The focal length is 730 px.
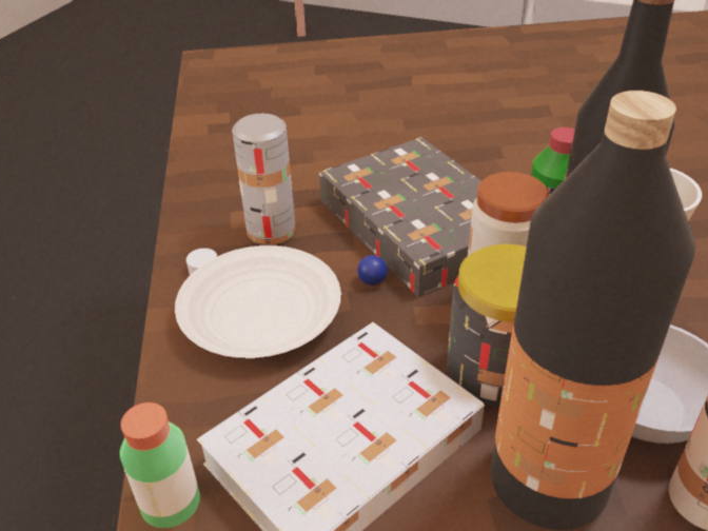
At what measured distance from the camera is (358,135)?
964mm

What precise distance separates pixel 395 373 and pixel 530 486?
14.3cm

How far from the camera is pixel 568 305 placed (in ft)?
1.31

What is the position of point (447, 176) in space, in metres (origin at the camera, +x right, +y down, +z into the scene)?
(0.103, -0.098, 0.808)

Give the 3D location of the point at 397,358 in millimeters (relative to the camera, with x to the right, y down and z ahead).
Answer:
(37, 78, 613)

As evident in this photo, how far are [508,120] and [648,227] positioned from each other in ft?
2.10

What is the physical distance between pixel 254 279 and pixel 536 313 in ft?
1.23

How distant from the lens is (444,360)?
2.143 feet

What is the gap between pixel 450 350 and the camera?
61.5 cm

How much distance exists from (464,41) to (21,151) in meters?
1.64

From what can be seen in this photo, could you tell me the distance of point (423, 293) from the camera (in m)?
0.72

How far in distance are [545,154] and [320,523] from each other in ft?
1.42

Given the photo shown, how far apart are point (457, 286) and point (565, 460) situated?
0.540ft

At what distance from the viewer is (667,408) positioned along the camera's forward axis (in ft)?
1.98

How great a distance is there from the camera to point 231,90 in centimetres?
107.6

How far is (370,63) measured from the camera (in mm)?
1132

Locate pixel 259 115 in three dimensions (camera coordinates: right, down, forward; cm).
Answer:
(-9.5, -15.1, 73.3)

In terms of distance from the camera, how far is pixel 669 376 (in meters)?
0.62
